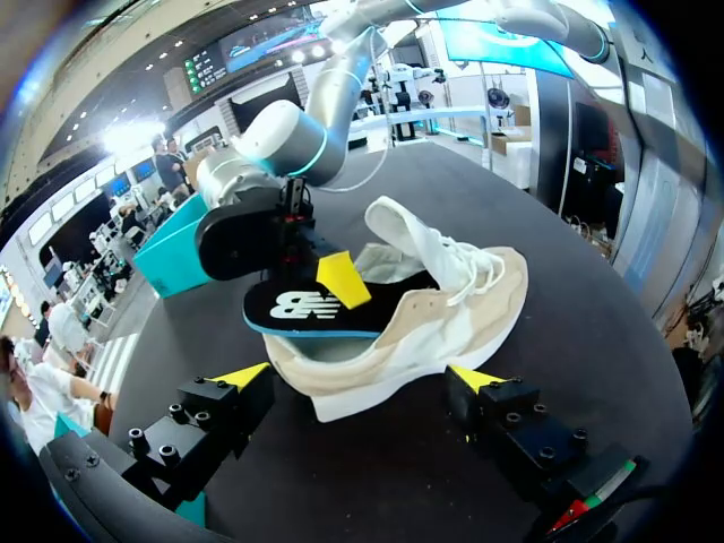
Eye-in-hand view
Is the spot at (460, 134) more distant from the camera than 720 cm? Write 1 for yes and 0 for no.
0
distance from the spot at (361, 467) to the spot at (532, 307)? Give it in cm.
26.3 cm or so.
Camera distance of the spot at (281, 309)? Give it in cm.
It's about 16.3 cm away.
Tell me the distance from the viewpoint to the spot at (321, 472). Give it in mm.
Its depth is about 167 mm.
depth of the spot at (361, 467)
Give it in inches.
It's about 6.5 in away.
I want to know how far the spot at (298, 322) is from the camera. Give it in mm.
Looks like 153 mm.
